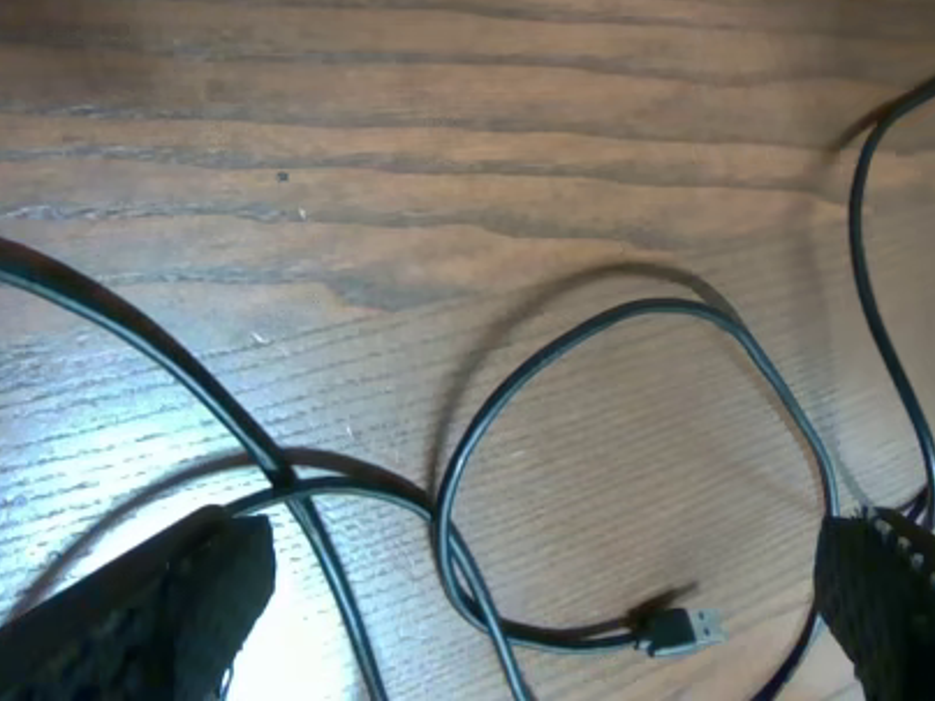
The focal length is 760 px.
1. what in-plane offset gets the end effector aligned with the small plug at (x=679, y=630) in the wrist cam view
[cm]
right by 4.8 / down by 16.0
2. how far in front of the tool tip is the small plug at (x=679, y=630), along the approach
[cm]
11.9
